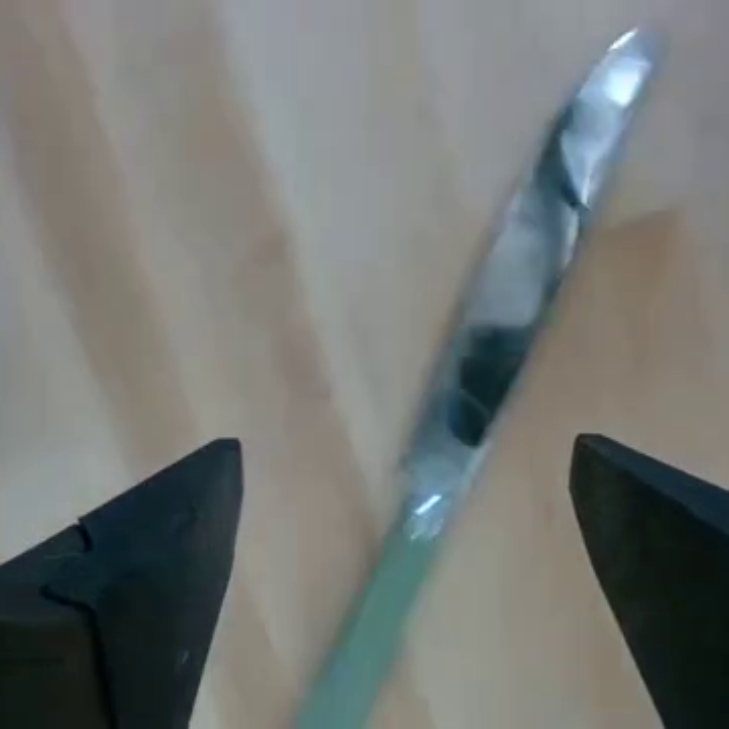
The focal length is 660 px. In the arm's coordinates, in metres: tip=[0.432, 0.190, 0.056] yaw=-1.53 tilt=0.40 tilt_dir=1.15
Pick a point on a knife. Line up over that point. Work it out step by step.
Knife: at (545, 225)
Going straight down, the gripper lands at: (484, 396)
Offset right in the image ≈ 0.013 m
Offset up in the image ≈ 0.041 m
Image right, in the arm's axes = (cos(yaw), sin(yaw)) = (cos(-1.53), sin(-1.53)) = (0.041, -0.999)
Image up, in the arm's axes = (-sin(yaw), cos(yaw)) = (0.999, 0.041)
Move = offset right × image right + offset up × image up = 0.013 × (0.041, -0.999) + 0.041 × (0.999, 0.041) = (0.041, -0.011) m
Goal = tip + move = (0.432, 0.190) + (0.041, -0.011) = (0.473, 0.179) m
Distance to move = √(0.041² + (-0.011)²) = 0.042 m
Lined up to begin with (within 0.02 m)? 0.042 ≥ 0.02, so no
